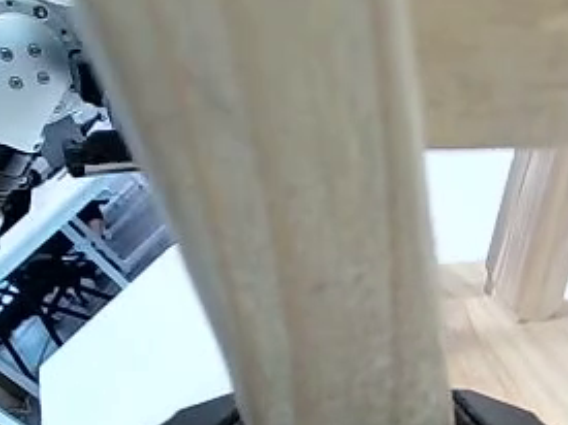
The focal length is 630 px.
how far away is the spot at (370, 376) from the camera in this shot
6.8 cm
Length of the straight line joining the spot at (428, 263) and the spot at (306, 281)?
1.3 cm
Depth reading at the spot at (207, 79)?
6.0 cm
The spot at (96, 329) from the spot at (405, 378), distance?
49.7 cm
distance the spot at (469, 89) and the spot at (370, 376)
3.3 cm
